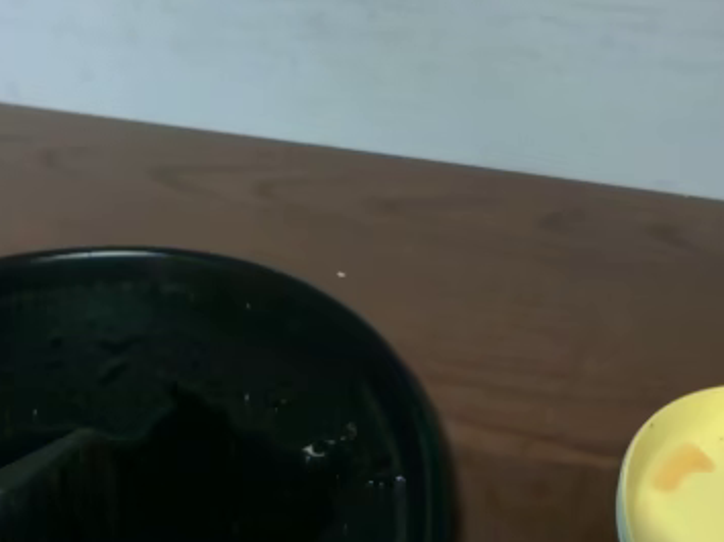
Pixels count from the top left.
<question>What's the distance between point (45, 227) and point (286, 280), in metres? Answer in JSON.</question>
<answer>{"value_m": 0.204}</answer>
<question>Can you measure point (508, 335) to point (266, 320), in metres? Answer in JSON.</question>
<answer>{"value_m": 0.144}</answer>
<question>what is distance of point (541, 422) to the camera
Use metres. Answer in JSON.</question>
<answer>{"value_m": 0.333}</answer>
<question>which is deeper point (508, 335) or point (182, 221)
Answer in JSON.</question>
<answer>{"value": "point (182, 221)"}</answer>
